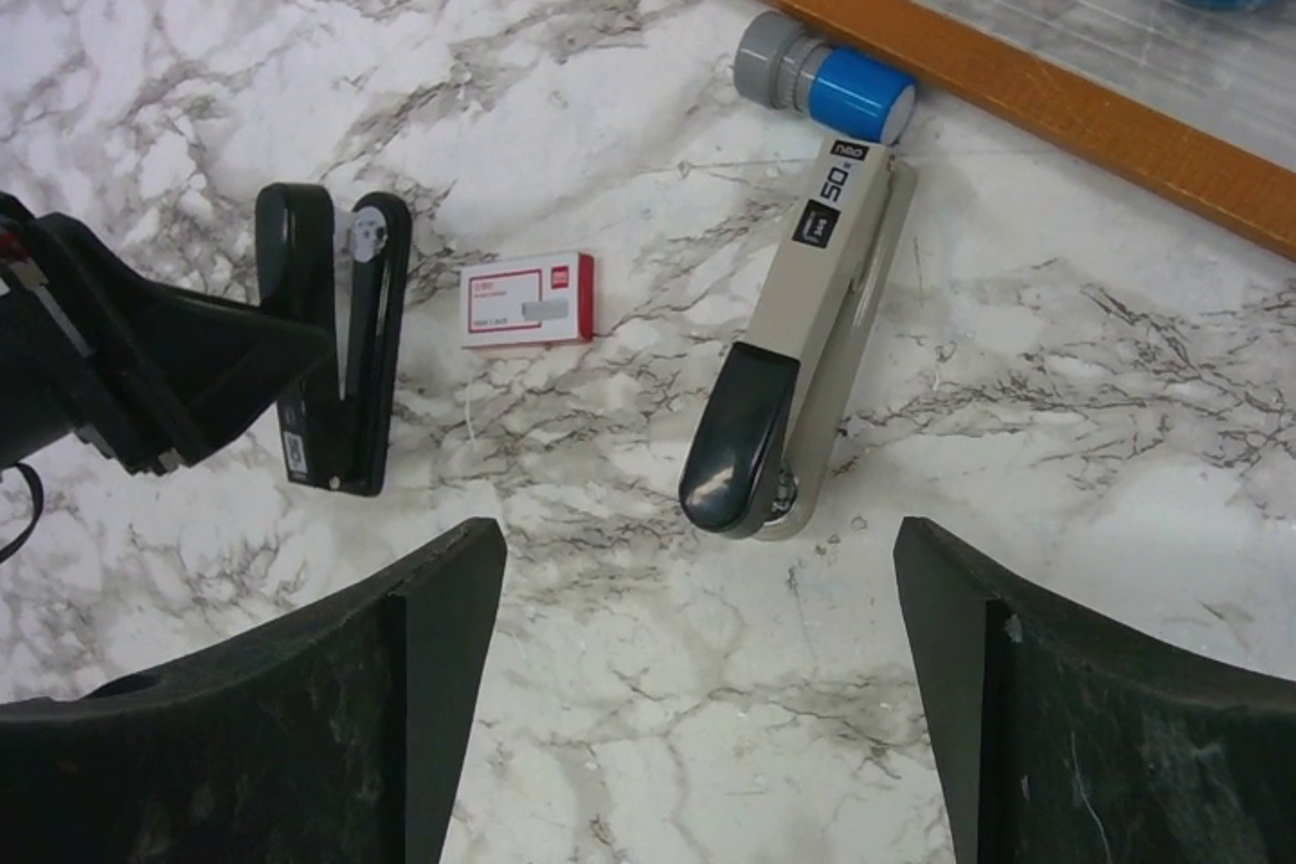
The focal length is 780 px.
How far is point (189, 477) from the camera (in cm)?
47.8
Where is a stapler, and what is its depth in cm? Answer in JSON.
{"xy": [758, 459], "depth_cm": 25.5}
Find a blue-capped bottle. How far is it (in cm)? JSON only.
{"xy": [827, 81], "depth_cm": 27.8}
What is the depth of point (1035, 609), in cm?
9.6
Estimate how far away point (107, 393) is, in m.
0.28
